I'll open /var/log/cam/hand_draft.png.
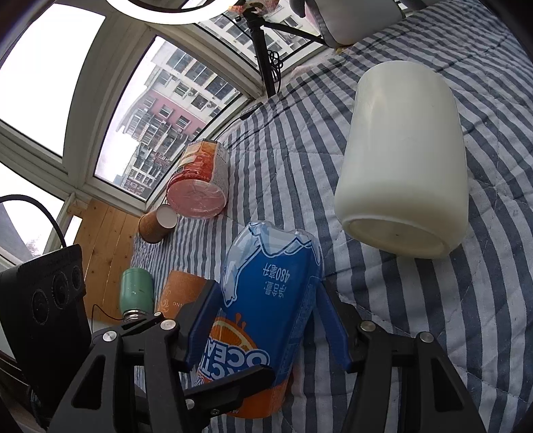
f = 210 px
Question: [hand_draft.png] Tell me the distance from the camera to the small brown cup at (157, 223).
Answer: 37.3 centimeters

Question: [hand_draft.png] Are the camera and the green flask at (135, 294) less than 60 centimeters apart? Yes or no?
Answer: yes

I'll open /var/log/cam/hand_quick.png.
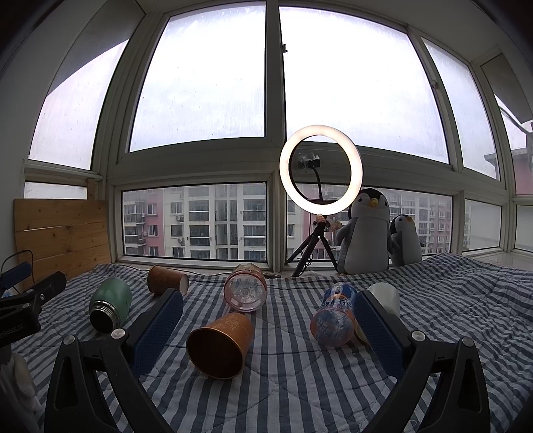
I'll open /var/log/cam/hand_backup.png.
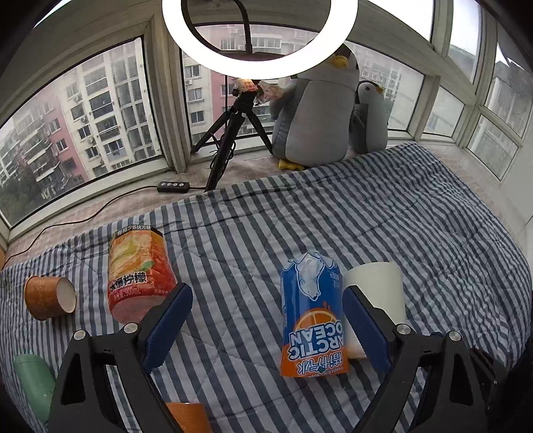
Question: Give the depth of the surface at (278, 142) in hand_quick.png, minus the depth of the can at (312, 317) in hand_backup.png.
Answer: 48.8 centimeters

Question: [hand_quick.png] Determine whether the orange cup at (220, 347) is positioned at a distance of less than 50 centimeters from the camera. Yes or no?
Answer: yes

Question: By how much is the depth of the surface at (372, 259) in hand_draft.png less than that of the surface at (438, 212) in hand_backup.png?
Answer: 21.6 centimeters

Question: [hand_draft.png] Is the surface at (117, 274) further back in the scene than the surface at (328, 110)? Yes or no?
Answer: yes

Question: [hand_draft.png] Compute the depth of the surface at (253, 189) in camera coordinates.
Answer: 25.5 centimeters

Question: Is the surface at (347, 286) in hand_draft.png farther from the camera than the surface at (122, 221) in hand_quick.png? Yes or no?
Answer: no

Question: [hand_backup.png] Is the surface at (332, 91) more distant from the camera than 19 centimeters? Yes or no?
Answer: yes

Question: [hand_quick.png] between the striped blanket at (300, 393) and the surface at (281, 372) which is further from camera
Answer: the surface at (281, 372)

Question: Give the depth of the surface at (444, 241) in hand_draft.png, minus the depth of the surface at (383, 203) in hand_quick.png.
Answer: -53.9 centimeters

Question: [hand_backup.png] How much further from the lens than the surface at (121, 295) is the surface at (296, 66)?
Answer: 6.4 centimeters

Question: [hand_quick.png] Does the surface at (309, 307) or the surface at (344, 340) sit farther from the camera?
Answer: the surface at (309, 307)

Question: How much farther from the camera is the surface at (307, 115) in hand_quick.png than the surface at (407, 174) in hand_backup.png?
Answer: 28.5 centimeters

